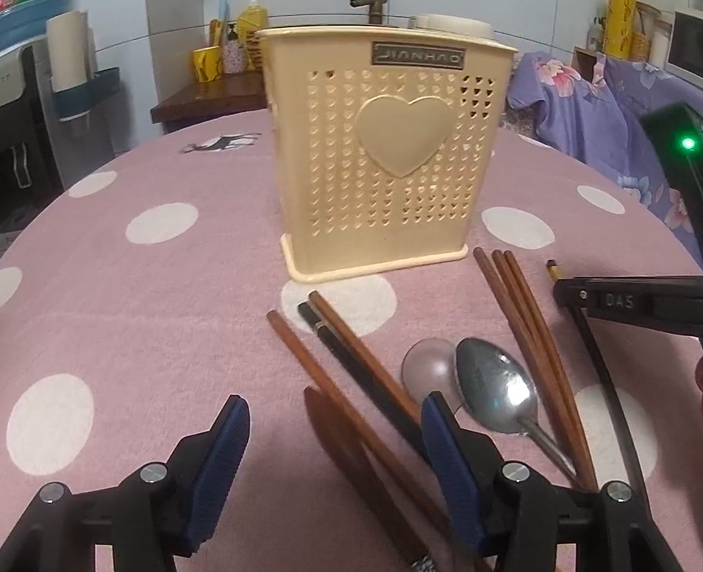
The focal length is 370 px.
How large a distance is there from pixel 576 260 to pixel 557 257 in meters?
0.02

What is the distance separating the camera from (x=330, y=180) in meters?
0.20

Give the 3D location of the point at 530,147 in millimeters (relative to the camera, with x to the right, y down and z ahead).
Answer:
(275, -214, 497)

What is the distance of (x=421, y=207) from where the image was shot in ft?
0.76

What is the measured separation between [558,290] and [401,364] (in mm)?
135

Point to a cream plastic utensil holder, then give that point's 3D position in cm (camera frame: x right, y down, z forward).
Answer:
(384, 153), at (1.8, -7.3, 19.5)

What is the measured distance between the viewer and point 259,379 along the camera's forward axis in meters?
0.18

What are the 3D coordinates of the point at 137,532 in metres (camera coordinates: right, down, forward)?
(-0.038, 0.044, 0.048)

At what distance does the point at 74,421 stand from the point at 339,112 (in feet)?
0.71

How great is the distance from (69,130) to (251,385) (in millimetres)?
793

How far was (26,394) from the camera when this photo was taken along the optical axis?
0.520 ft

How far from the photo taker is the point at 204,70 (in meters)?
0.89

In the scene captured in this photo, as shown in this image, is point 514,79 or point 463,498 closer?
point 463,498

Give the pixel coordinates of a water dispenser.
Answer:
[1, 139]

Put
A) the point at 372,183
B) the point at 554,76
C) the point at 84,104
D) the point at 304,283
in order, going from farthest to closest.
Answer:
the point at 554,76 → the point at 84,104 → the point at 304,283 → the point at 372,183

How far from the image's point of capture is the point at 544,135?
72.4 cm

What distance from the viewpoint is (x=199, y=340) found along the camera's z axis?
0.664 feet

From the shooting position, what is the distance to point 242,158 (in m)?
0.41

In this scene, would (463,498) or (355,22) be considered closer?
(463,498)
